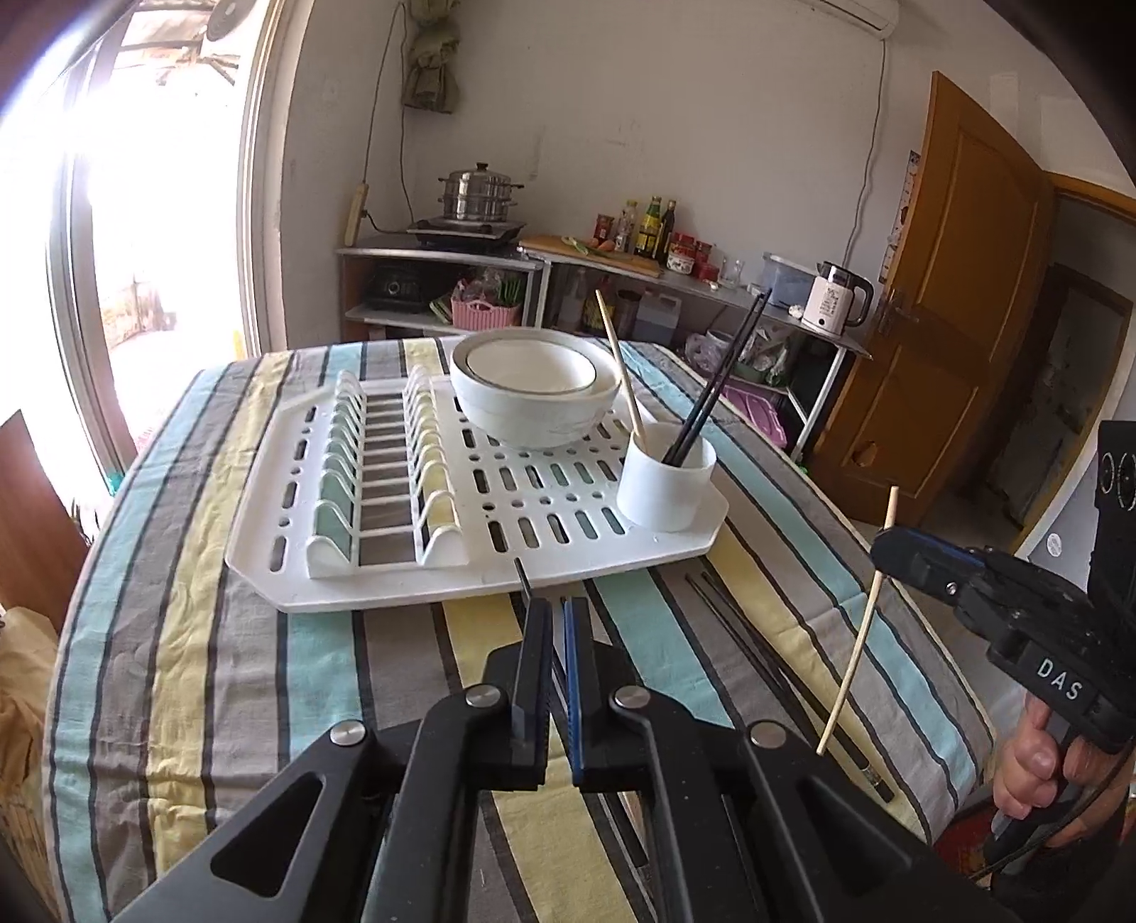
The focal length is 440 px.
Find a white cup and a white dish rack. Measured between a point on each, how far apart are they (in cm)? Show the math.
White cup: at (660, 498), depth ≈ 31.6 cm
White dish rack: at (376, 498), depth ≈ 31.6 cm
Gap across the image ≈ 21.5 cm
Depth gap = 31.6 − 31.6 = 0.0 cm
Total distance = √(gap across the image² + depth gap²) = √(21.5² + 0.0²) = 21.5 cm
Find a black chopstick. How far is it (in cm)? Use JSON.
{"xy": [708, 398], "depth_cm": 33.2}
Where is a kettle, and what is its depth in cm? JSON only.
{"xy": [834, 290], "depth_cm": 106.0}
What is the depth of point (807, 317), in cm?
117.9
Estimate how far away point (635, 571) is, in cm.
31.4
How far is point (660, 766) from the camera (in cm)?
6.1
